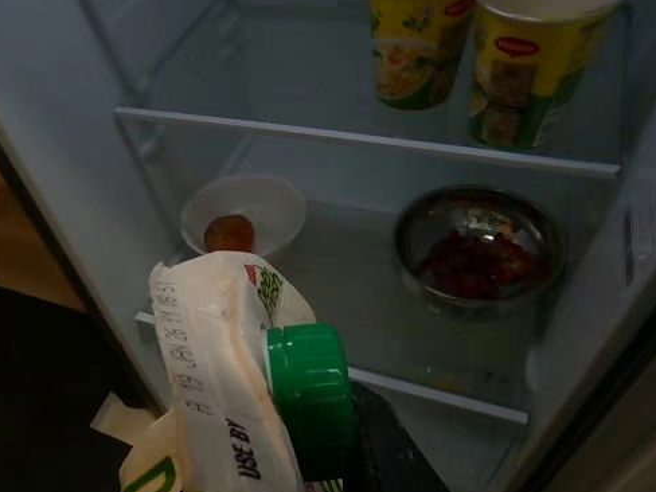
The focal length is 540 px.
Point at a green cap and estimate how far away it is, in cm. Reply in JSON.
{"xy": [307, 398], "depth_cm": 8.2}
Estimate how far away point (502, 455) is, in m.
0.57
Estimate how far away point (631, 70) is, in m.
0.42
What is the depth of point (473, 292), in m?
0.56
